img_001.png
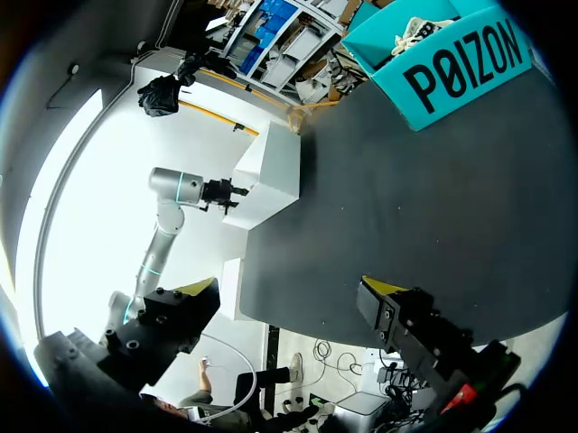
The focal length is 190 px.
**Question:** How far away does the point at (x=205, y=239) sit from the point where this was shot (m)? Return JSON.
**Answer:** {"value_m": 1.57}

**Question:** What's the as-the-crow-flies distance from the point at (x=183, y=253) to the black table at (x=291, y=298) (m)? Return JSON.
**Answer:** {"value_m": 1.33}

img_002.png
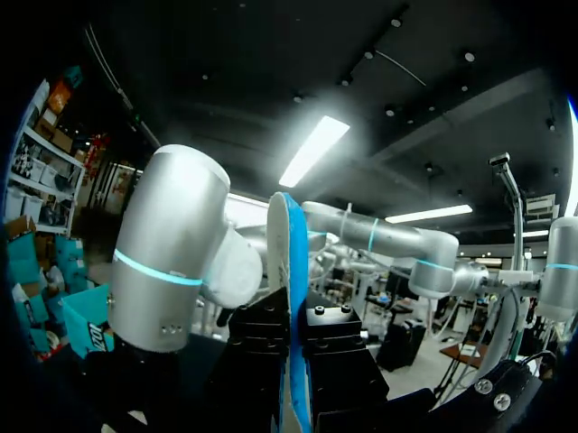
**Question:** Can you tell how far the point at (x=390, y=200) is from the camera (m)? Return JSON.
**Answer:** {"value_m": 3.84}

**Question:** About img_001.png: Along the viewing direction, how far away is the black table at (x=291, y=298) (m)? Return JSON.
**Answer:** {"value_m": 0.47}

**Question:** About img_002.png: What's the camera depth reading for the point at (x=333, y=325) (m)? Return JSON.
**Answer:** {"value_m": 0.07}

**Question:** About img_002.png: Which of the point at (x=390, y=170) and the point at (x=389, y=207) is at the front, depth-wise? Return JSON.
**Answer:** {"value": "point at (x=390, y=170)"}

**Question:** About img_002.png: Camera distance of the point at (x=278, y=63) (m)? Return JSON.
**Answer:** {"value_m": 1.49}

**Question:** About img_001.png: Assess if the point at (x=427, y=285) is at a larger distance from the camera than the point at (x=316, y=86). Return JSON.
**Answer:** {"value": false}

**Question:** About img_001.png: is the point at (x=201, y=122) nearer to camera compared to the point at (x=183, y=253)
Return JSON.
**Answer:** {"value": false}

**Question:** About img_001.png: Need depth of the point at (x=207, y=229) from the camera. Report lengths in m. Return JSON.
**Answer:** {"value_m": 1.60}

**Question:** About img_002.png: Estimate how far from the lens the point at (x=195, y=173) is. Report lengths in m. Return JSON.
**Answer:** {"value_m": 0.14}

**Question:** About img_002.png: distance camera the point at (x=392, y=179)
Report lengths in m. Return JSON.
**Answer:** {"value_m": 3.09}

